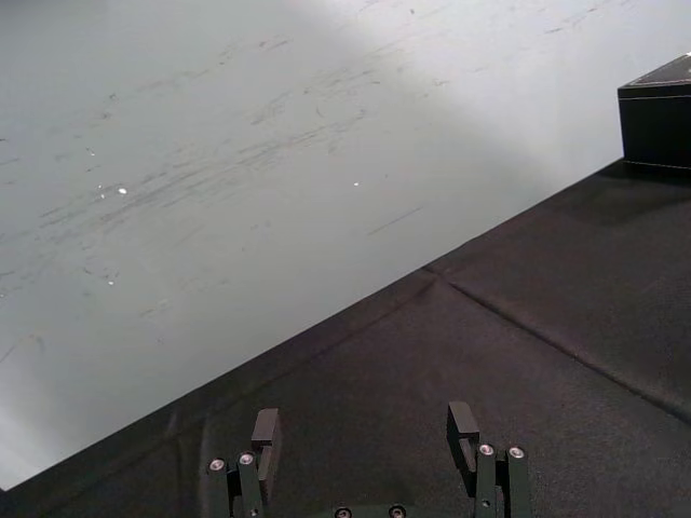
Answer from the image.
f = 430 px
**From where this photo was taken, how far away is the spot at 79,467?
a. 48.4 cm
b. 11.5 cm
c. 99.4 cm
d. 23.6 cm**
a.

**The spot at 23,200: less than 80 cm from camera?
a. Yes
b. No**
a.

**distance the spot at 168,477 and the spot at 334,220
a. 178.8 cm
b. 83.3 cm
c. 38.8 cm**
c.

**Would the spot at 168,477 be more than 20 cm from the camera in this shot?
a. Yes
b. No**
a.

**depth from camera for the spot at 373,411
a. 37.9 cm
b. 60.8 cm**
a.

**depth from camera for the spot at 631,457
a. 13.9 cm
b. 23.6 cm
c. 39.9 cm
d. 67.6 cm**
b.

